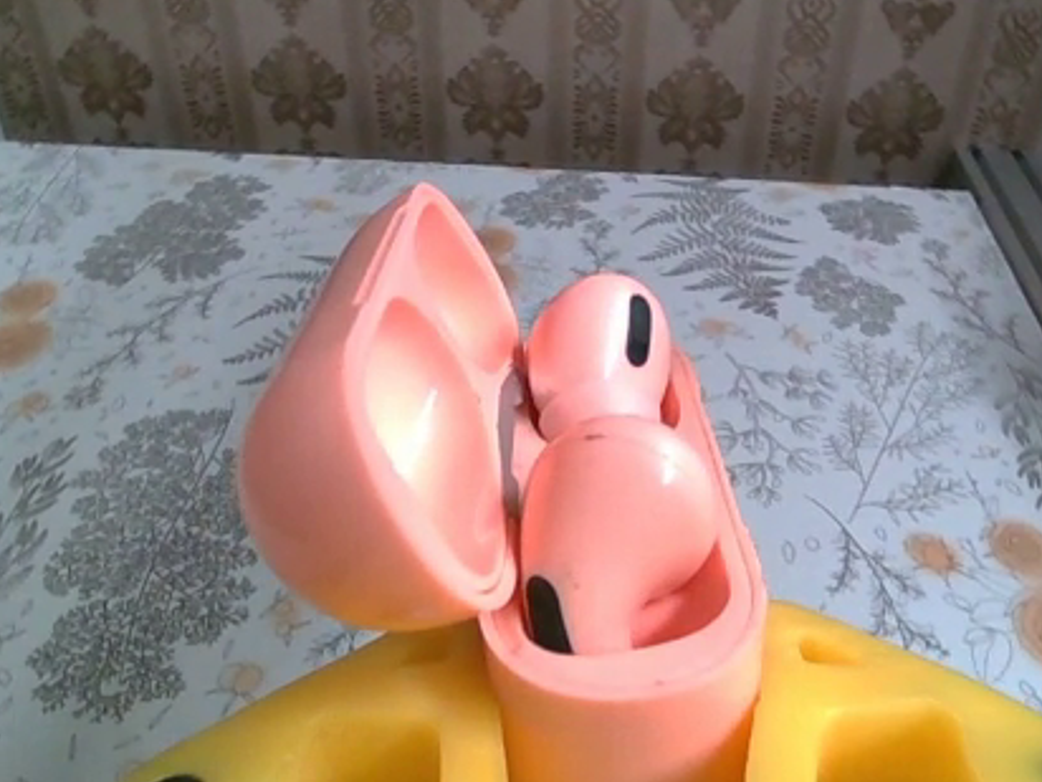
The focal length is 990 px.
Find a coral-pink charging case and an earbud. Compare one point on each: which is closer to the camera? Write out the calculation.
Coral-pink charging case: at (378, 459), depth ≈ 6.1 cm
Earbud: at (603, 345), depth ≈ 9.6 cm
Compare the depths: 6.1 < 9.6
Closer: coral-pink charging case
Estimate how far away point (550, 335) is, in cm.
9.9
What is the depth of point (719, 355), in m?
0.50
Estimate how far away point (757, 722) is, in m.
0.07
